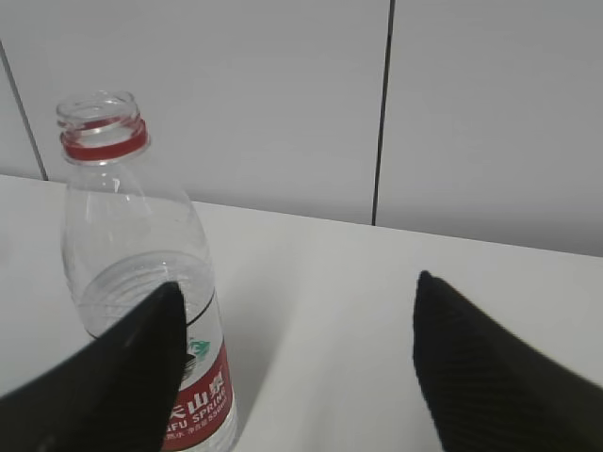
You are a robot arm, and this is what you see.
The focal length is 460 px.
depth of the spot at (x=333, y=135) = 46.4 centimeters
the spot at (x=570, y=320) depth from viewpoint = 37.7 centimeters
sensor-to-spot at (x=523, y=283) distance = 41.4 centimeters
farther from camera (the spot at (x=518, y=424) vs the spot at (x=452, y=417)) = The spot at (x=452, y=417)
